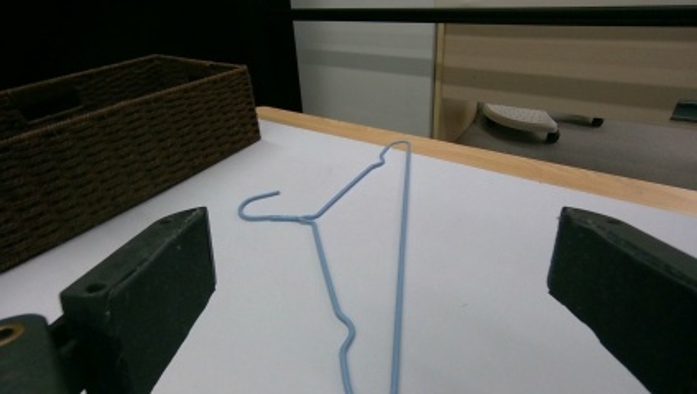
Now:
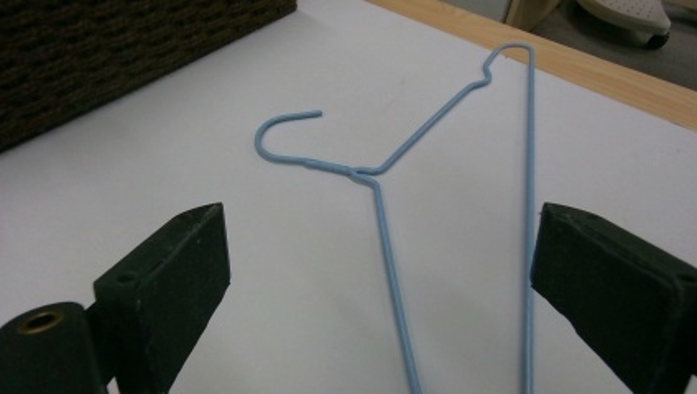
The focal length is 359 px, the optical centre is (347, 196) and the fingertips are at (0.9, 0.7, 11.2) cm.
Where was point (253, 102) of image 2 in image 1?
[236, 192]
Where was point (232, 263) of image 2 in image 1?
[217, 269]
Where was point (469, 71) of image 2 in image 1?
[372, 159]
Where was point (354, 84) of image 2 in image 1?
[299, 174]
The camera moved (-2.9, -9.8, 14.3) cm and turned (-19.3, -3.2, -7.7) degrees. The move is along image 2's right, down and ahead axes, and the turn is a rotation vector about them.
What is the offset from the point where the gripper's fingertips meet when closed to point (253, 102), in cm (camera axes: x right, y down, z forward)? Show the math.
In image 1: (236, 192)
Lens distortion: small
With the camera's turn undone = (236, 192) rotated by (19.3, 3.2, 7.7) degrees = (261, 52)
Parallax in y = 52 - 102 = -50 px
Pixels from centre = 52 - 196 = -144 px
Depth = (focal length * move down - pixels from centre * move ahead) / parallax = (359 * (-9.8) - (-144) * 14.3) / (-50) = (-3518.2 - (-2059.2)) / (-50) = -1459 / (-50) = 29.2 cm
Right of the camera = (x - centre x) * depth / focal length = (253 - 347) * 29.2 / 359 = -7.6 cm
Down from the camera = (y - centre y) * depth / focal length = (102 - 196) * 29.2 / 359 = -7.6 cm
From the fingertips = (right, down, depth) - fingertips = (-7.6, -7.6, 29.2) - (0.9, 0.7, 11.2) = (-8.5, -8.3, 18.0) cm
If I closed now, would that point be between the fingertips? no
